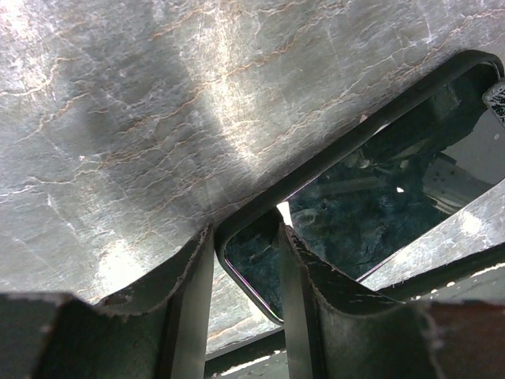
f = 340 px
What side-to-side motion aligns the claw with the phone at (384, 205)? Measure in centimeters. Answer in a sentence.

Lining my fingers up with the phone at (384, 205) takes a sideways move of 7 centimetres right.

Along the gripper's forward direction, how far do the fingertips have left to the phone at (384, 205)? Measure in centimeters. Answer in a sentence.

The remaining forward travel before the fingers are even with the phone at (384, 205) is 2 centimetres.

